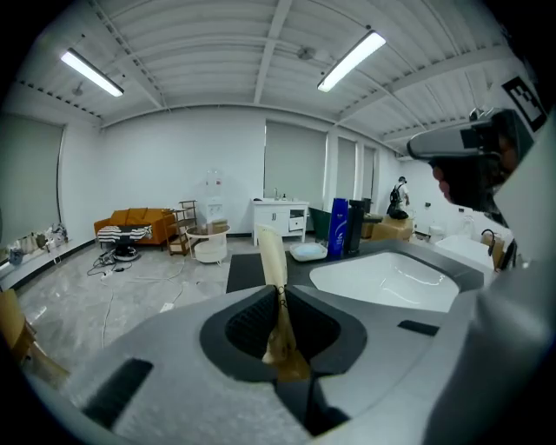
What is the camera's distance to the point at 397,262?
379 millimetres

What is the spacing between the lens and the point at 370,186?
3507 millimetres

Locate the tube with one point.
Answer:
[271, 255]

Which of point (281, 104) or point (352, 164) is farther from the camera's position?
point (352, 164)

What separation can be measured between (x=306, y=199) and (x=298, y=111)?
1.995 m

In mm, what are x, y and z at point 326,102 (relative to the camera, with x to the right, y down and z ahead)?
(1017, -2506, 2128)

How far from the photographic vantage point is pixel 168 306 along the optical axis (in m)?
0.871

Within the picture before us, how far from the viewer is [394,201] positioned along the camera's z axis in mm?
3277

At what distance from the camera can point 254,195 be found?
2.676m

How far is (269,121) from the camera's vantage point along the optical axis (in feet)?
8.092

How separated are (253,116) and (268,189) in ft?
5.233

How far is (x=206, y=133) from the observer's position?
214.3cm

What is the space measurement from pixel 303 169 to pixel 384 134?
286.2cm

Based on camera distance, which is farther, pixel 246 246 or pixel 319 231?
pixel 319 231

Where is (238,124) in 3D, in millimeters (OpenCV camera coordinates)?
(-811, -1967, 2265)

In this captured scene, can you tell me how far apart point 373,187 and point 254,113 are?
3.900m

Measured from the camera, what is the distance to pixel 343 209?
386 millimetres

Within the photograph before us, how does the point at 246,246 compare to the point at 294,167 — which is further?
the point at 294,167
